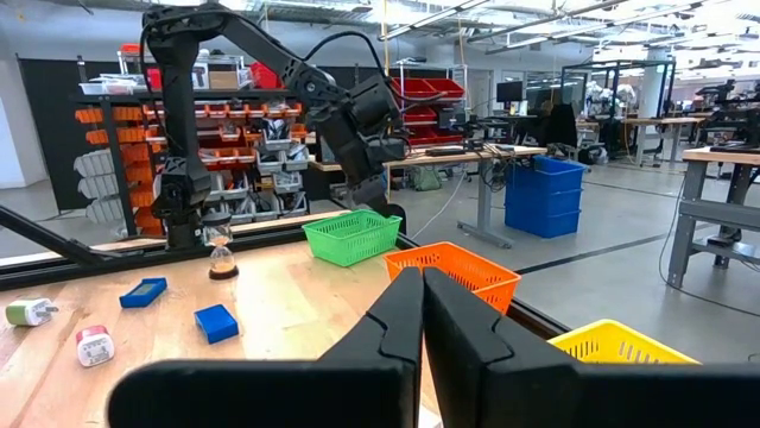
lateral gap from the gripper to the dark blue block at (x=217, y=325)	left by 20.5 cm
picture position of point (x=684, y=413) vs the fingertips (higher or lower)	lower
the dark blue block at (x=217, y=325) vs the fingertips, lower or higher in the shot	lower
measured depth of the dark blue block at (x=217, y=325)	44.9 cm
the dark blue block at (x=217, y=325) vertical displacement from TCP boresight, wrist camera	down by 21.7 cm
